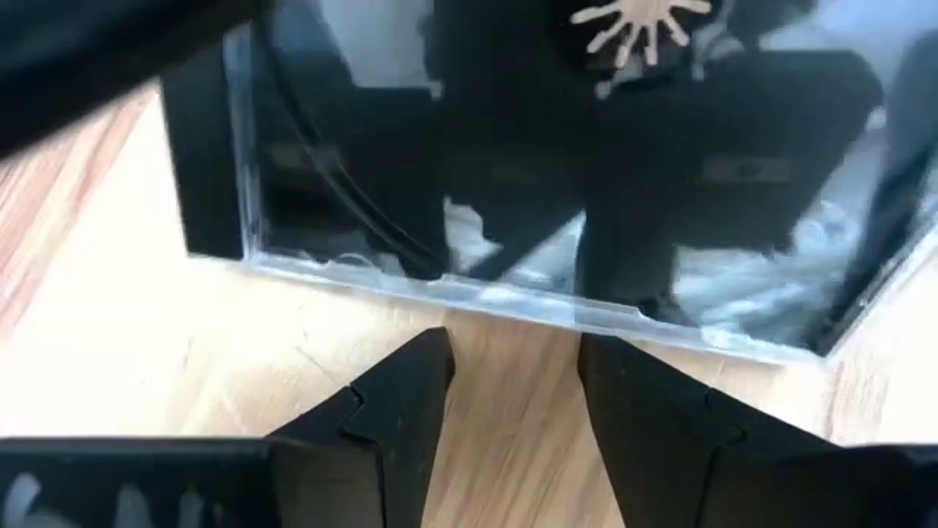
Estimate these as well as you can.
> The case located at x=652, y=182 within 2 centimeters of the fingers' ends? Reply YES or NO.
NO
